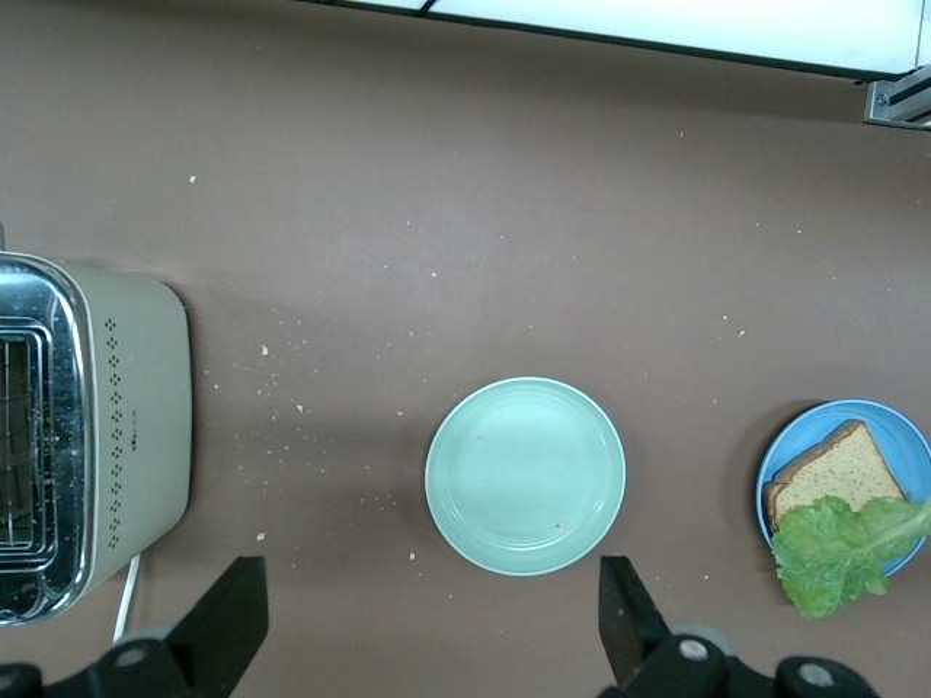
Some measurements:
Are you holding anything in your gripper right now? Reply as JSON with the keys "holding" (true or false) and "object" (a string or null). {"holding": false, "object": null}
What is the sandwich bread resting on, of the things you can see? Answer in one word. Plate
Align with the toaster at <88, 436>: left or right? left
Check the distance from my fingertips to the pale green plate at <527, 476>. Answer in centimetres. No need to be exact. 42cm
Distance the end effector must still advance to come level with the toaster at <88, 436> (centimetres)? No need to be exact. 21cm
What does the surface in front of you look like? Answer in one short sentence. It is a plain brownish-grey surface scattered with small pale crumbs.
